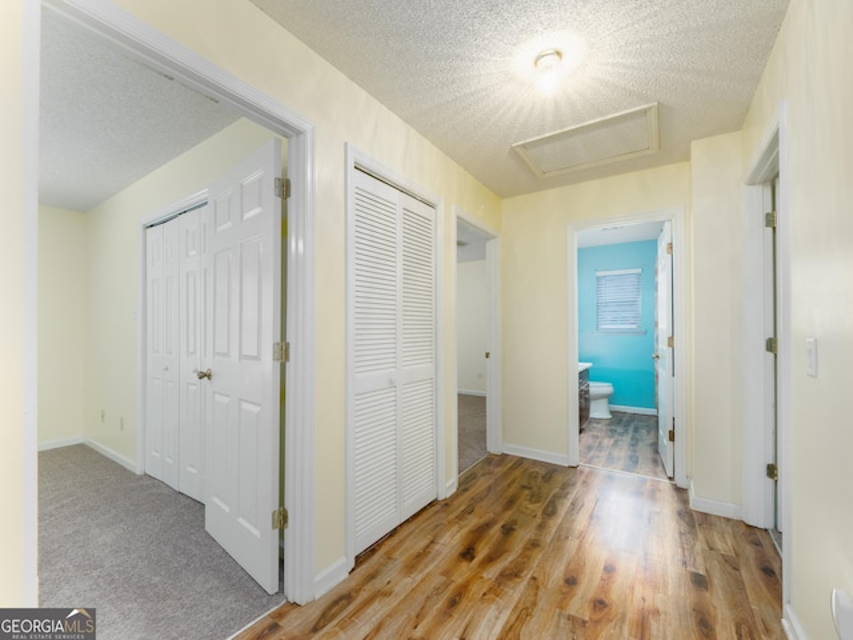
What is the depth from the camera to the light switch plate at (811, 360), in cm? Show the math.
Edges: (811, 337), (812, 377)
True size across the line of sight ≈ 13.5 cm
Apparent size = √((812 - 811)² + (377 - 337)²) = 40 px
Focal length ≈ 370 px
Distance from the camera = focal length · true size / apparent size = 370 · 13.5 / 40 = 124.9 cm
